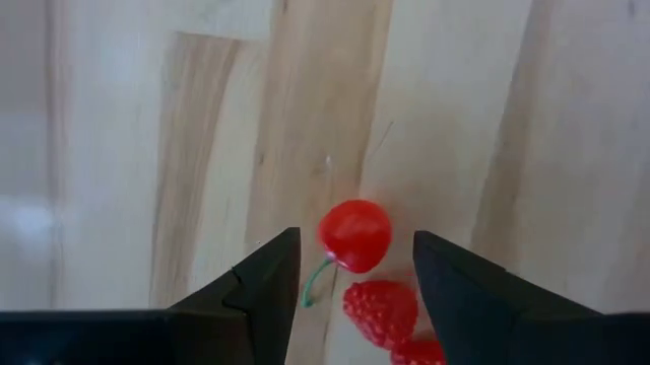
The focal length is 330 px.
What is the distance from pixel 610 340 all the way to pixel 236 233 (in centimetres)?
12.3

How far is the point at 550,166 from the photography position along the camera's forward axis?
0.113 m

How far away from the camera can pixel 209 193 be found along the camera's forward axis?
13.8 cm

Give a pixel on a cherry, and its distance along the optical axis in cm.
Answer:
(355, 233), 11.2 cm

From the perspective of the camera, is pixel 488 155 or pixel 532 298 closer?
pixel 532 298

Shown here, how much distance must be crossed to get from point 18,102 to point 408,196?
176mm

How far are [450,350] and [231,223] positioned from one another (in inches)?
3.73

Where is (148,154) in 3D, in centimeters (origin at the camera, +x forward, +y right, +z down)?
(14.0, -7.6, -1.3)

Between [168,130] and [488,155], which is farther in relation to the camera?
[168,130]

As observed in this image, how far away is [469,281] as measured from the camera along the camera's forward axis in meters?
0.071

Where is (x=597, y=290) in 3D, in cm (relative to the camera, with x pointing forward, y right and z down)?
(11.7, 9.7, 3.8)

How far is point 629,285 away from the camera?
115 millimetres

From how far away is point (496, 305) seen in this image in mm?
62

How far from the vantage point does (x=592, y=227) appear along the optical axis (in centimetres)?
11.4

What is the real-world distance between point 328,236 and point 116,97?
0.108 metres

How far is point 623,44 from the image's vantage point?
103 millimetres

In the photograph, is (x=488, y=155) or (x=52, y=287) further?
(x=52, y=287)

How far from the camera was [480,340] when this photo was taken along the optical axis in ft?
0.223
